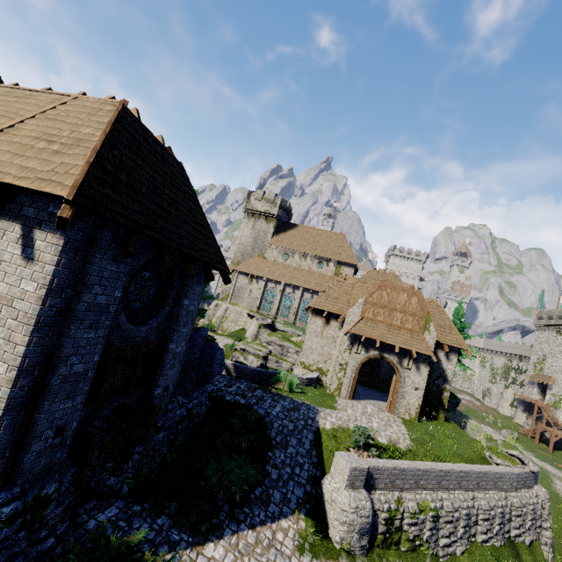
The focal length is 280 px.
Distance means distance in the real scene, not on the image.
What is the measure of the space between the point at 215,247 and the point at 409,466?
41.6ft

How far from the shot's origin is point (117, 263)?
6168 millimetres

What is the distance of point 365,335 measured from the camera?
2020 cm

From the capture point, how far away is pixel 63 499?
603cm

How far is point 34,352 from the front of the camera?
201 inches

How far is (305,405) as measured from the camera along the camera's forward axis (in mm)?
16641

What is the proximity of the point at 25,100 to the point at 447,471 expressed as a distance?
69.0 feet

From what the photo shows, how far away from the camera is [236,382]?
17.1 m

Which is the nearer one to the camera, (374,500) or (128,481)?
(128,481)

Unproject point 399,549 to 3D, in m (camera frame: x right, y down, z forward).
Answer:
(4.89, 11.02, 11.55)

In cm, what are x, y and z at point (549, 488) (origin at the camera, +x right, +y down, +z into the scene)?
(2696, 2087, 2823)

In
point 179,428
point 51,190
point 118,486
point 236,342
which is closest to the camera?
point 51,190

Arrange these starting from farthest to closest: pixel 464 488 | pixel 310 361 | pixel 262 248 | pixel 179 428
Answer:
pixel 262 248, pixel 310 361, pixel 464 488, pixel 179 428

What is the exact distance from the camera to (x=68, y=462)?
6.28 m

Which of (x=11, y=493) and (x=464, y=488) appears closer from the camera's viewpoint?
(x=11, y=493)

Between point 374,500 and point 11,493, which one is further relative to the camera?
point 374,500

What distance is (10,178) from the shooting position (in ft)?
16.1

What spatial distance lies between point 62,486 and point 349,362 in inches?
705

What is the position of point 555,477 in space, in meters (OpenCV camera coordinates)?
(31.49, 22.52, 32.25)

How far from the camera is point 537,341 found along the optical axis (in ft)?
183

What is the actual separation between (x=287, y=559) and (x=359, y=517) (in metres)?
3.24

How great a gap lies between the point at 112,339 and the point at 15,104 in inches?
257

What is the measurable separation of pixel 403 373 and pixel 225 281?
15401mm
